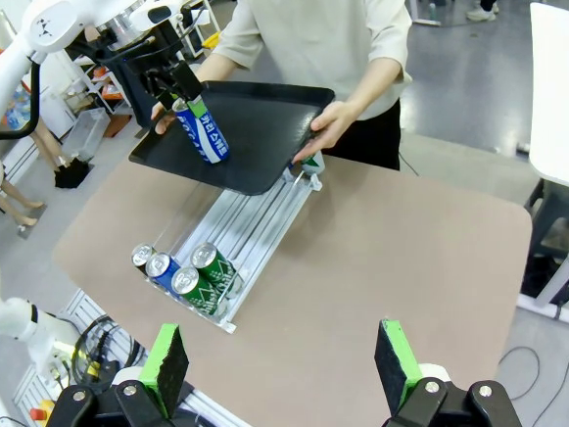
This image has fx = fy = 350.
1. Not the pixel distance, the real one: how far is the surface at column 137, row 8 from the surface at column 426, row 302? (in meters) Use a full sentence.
Measured in 3D, the distance from the surface at column 137, row 8 to the surface at column 426, row 302 is 0.648m.
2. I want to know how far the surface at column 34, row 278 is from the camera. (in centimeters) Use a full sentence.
Seen from the camera, the surface at column 34, row 278 lies at a depth of 234.1cm.
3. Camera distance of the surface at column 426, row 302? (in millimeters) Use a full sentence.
The surface at column 426, row 302 is at a depth of 573mm.
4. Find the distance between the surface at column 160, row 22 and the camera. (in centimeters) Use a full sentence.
Seen from the camera, the surface at column 160, row 22 lies at a depth of 41.1cm.
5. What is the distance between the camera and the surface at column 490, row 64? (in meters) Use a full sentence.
The range from the camera to the surface at column 490, row 64 is 2.300m.
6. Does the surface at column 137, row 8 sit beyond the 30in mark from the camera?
no
